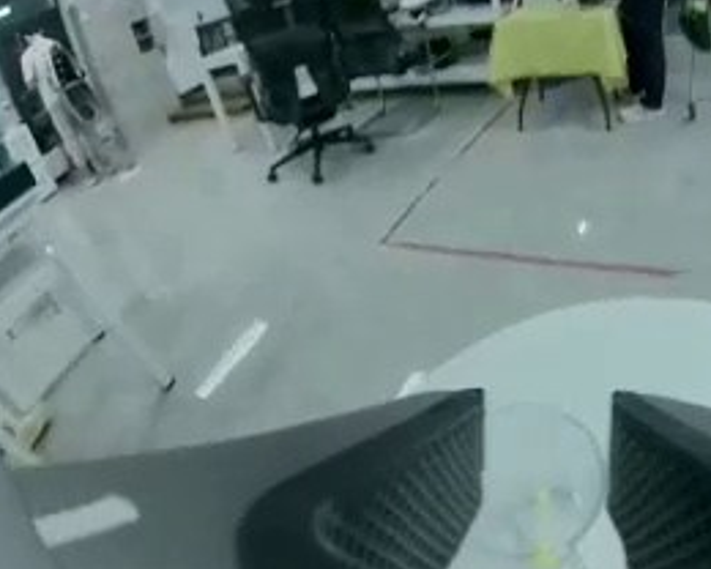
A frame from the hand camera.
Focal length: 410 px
[request] what's the gap in depth from the point at (638, 269) to the point at (266, 362)
(a) 96 centimeters
(b) 207 centimeters
(c) 44 centimeters
[reply] c
[request] what's the gap in depth from the point at (624, 170) to the point at (326, 168)
(a) 113 centimeters
(b) 70 centimeters
[reply] a
[request] what's the gap in depth from the point at (395, 348) to the point at (214, 6)
(a) 217 centimeters
(b) 477 centimeters
[reply] b
[request] Estimate the true distance between the point at (638, 269) and the point at (624, 170).
(a) 107 centimeters
(b) 42 centimeters
(c) 67 centimeters
(d) 171 centimeters
[reply] c
[request] Is the point at (698, 110) in excess of 300 centimeters from the lens?
(a) Yes
(b) No
[reply] b
